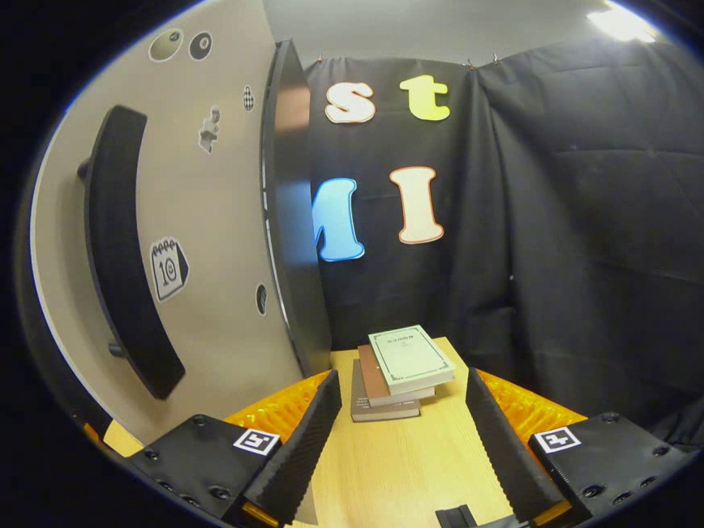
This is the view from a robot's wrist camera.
**Question:** Pixel x=623, y=229 and pixel x=534, y=208: which of them is farther from the lens? Tell me briefly.
**Answer:** Pixel x=534, y=208 is the more distant one.

**Question:** Work out how far pixel x=352, y=233 is from pixel x=256, y=277. Tell me briefly.
**Answer:** Straight line: 55.2 cm.

**Question:** Please give distance of pixel x=299, y=240 from pixel x=240, y=214. Tell me briefly.
**Answer:** Just about 21.1 cm.

**Question:** 20 cm — is pixel x=256, y=277 closer than that to the camera? Answer yes or no.
**Answer:** No.

**Question:** depth of pixel x=302, y=180
Tell me briefly.
**Answer:** Pixel x=302, y=180 sits about 54.0 cm away.

